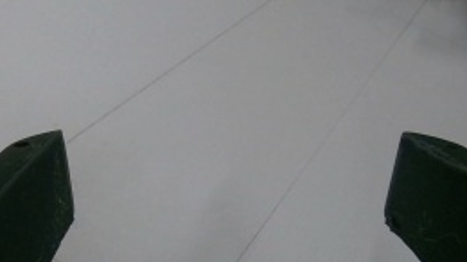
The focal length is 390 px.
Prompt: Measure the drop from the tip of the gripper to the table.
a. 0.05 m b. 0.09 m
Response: a. 0.05 m

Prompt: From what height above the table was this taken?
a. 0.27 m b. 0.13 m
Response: b. 0.13 m

